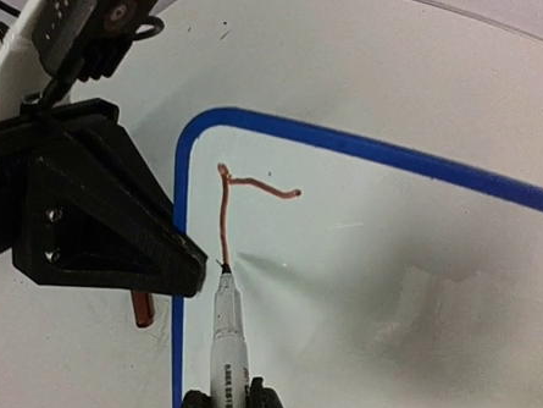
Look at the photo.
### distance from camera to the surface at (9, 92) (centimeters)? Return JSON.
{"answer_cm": 14.1}

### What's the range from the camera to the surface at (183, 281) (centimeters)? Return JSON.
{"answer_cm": 15.8}

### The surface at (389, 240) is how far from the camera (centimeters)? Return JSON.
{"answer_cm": 12.4}

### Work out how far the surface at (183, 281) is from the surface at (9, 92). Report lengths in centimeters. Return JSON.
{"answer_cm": 10.4}

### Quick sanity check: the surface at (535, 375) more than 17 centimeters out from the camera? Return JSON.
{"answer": false}

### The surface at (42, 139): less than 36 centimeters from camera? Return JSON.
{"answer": true}

